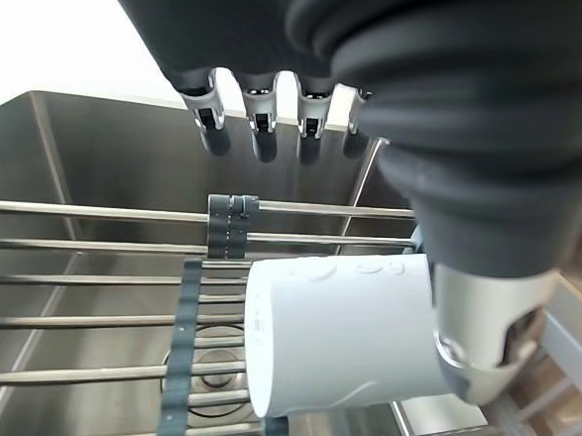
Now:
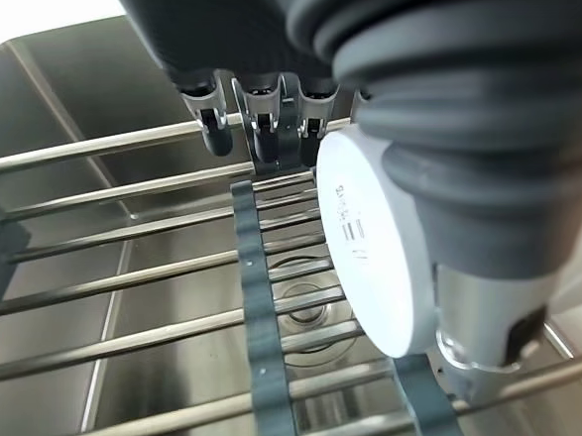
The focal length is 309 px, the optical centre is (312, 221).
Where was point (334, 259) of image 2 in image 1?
[248, 338]
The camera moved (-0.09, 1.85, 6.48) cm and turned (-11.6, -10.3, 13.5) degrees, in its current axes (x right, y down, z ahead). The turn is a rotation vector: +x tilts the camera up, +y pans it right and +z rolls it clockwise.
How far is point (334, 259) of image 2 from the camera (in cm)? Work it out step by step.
Match in image 1: (248, 338)
Lens distortion: small
Corrected for the turn = (248, 338) rotated by (11.6, 10.3, -13.5) degrees = (326, 274)
Parallax in y = 274 − 259 = 15 px
Pixels from centre = 274 − 221 = 53 px
Depth = (focal length × move down − pixels from centre × move ahead) ÷ parallax = (309 × 1.85 − 53 × 6.48) ÷ 15 = (571.65 − 343.44) ÷ 15 = 228.21 ÷ 15 = 15.2 cm
